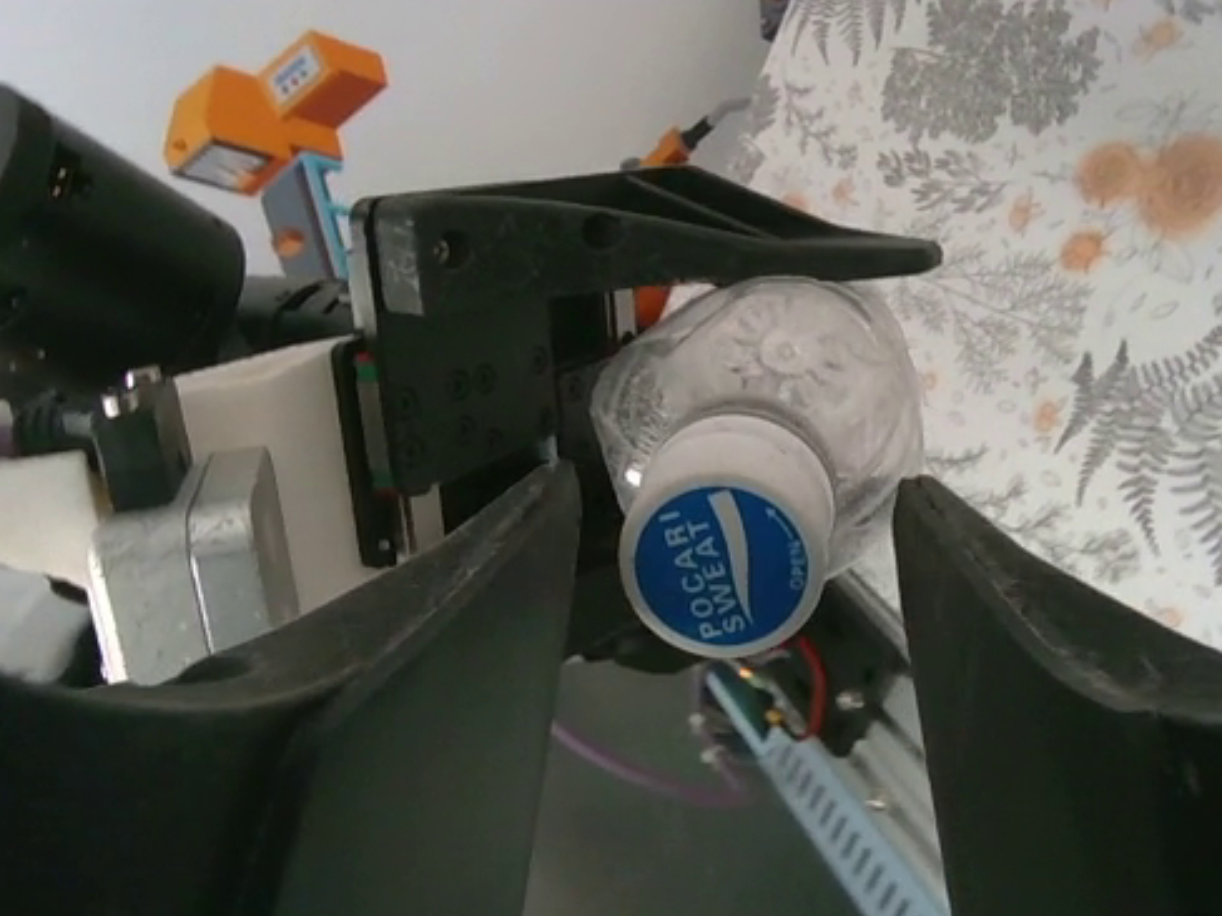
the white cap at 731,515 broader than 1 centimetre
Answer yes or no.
yes
